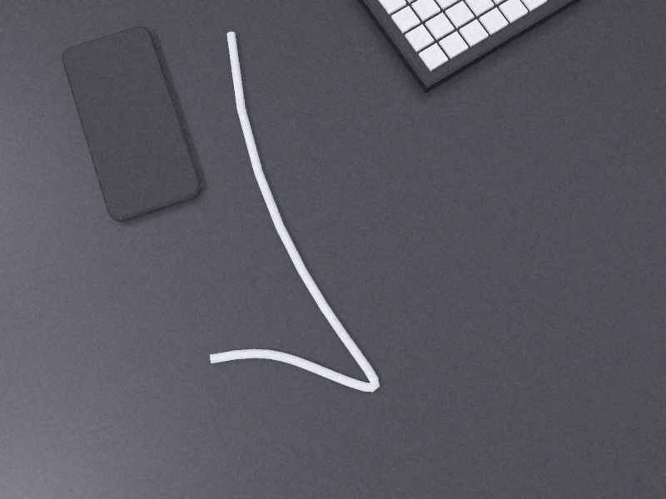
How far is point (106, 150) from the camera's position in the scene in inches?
24.25

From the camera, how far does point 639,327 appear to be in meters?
0.595

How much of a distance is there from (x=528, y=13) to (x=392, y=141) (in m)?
0.148

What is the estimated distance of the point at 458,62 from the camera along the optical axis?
63.0 cm

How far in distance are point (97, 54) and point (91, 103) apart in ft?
0.135

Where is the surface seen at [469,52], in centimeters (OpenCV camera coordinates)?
(10.6, -15.2, 63.2)

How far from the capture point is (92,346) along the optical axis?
23.17 inches

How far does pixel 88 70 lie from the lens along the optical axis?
632mm

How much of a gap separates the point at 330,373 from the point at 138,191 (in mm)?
196

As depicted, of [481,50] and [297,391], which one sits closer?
[297,391]

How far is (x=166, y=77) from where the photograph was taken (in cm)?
63.4

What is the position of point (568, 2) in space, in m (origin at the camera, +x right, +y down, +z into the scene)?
(0.186, -0.195, 0.645)

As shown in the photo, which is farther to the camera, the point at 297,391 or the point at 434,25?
the point at 434,25

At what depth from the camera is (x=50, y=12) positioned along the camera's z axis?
25.69 inches

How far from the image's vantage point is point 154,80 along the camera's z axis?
63.0 centimetres

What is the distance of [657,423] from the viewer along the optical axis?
57.9cm

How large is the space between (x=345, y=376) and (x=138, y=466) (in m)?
0.157

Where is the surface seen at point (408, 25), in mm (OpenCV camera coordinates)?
(58, -174, 634)

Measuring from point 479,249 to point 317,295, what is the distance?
0.126 metres

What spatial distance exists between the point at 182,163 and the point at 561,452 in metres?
0.345
